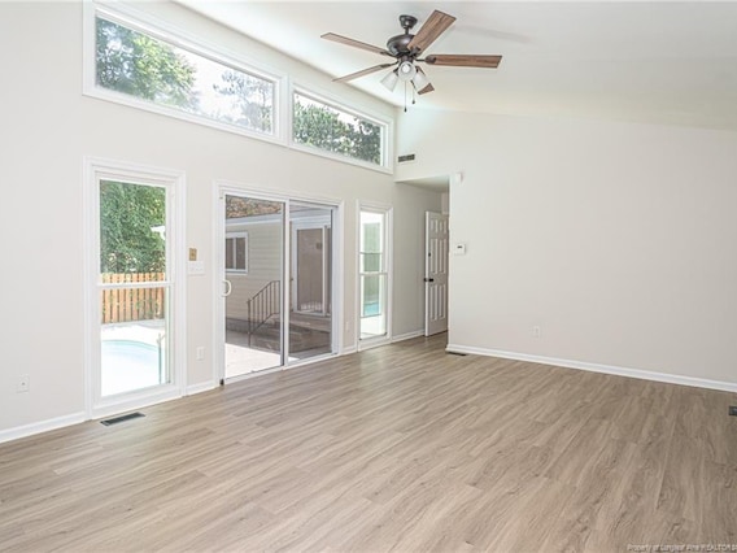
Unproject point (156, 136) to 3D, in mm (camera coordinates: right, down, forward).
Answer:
(-1874, -1230, 3947)

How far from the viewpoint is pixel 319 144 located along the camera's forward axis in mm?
5739

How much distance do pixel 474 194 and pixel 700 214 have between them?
251 cm

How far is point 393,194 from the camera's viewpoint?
697 cm

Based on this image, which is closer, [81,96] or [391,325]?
[81,96]

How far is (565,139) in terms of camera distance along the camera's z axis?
220 inches

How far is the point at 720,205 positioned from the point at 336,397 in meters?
4.32

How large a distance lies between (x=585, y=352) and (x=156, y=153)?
5145 mm

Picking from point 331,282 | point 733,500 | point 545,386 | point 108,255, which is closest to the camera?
point 733,500

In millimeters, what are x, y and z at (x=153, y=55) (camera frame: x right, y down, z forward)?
(-1910, -1965, 3973)

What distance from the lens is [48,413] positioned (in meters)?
3.34

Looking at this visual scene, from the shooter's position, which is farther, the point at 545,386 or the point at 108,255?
the point at 545,386

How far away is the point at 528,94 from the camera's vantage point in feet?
14.9

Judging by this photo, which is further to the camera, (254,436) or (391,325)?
(391,325)

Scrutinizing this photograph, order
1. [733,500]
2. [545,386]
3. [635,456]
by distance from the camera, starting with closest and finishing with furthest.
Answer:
[733,500] < [635,456] < [545,386]

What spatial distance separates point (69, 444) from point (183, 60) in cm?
341

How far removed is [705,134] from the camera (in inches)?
188

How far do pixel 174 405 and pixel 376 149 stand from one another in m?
4.55

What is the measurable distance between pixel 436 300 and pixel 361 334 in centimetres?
185

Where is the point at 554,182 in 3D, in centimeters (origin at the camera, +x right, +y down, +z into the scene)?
(228, -115, 568)

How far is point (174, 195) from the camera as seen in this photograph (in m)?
4.12

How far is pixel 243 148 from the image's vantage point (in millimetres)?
4708

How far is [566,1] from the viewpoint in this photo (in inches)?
101
